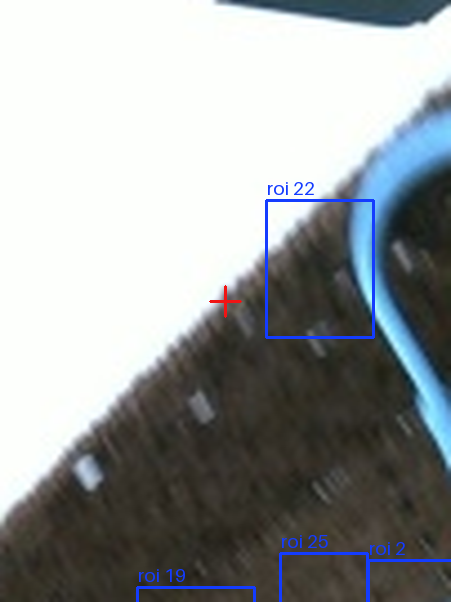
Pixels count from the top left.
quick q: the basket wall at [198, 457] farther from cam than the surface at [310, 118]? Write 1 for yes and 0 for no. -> 0
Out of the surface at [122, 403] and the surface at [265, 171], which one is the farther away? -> My answer is the surface at [265, 171].
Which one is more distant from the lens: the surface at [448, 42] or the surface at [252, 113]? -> The surface at [252, 113] is further away.
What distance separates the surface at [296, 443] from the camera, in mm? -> I'd estimate 260 mm.
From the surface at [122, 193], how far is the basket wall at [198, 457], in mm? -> Around 167 mm, point to point.
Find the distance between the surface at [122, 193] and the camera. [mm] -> Around 382 mm.
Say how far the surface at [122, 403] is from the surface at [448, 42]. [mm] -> Roughly 160 mm in a straight line.
